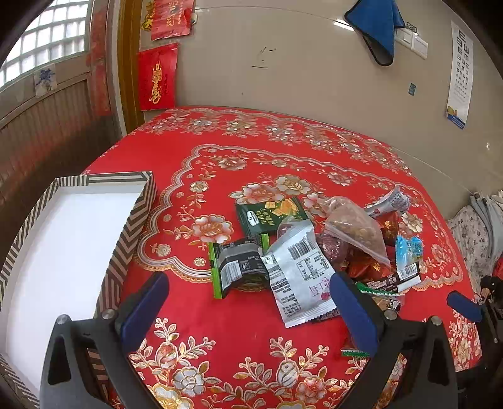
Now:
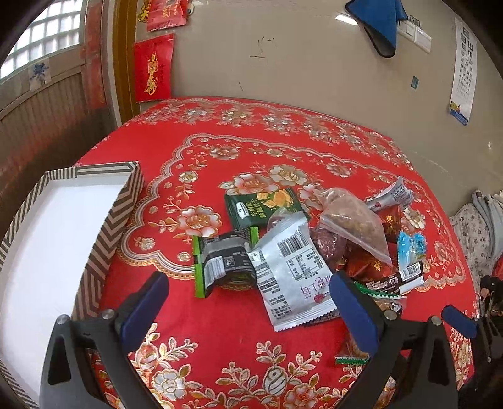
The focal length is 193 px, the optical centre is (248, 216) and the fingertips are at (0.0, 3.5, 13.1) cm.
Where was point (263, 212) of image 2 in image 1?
[272, 220]
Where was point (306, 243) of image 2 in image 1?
[313, 247]
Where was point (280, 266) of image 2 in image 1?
[290, 268]
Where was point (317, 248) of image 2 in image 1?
[323, 251]
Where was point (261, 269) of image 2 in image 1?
[273, 271]
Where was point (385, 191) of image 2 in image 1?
[383, 198]
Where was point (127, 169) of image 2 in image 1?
[141, 178]
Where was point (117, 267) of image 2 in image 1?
[134, 272]
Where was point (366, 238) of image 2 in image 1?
[366, 242]
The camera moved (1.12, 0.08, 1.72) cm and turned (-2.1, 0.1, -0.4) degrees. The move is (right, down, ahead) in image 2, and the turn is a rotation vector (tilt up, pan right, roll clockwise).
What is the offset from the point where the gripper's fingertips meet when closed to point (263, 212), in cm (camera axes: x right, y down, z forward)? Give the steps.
Match in image 1: (272, 220)
Lens distortion: small
Without the rotation = (272, 220) rotated by (2.1, -0.1, 0.4) degrees = (272, 213)
Parallax in x = 272 − 263 = 9 px, too small to triangulate
Estimated depth ≈ 20.9 cm
Right of the camera = (x − centre x) × depth ÷ focal length = (263 − 248) × 20.9 ÷ 193 = 1.6 cm
Down from the camera = (y − centre y) × depth ÷ focal length = (212 − 216) × 20.9 ÷ 193 = -0.4 cm
From the fingertips = (right, down, depth) − fingertips = (1.6, -0.4, 20.9) − (0.0, 3.5, 13.1) = (1.6, -3.9, 7.8) cm
Between the fingers? no
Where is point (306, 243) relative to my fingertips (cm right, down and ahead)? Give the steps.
Match in image 1: (313, 247)
Lens distortion: small
Without the rotation = (313, 247) rotated by (2.1, -0.1, 0.4) degrees = (312, 240)
Parallax in x = 312 − 306 = 6 px, too small to triangulate
Estimated depth ≈ 13.9 cm
Right of the camera ≈ 4.4 cm
Down from the camera ≈ 2.0 cm
From the fingertips = (right, down, depth) − fingertips = (4.4, 2.0, 13.9) − (0.0, 3.5, 13.1) = (4.4, -1.5, 0.8) cm
Between the fingers? maybe
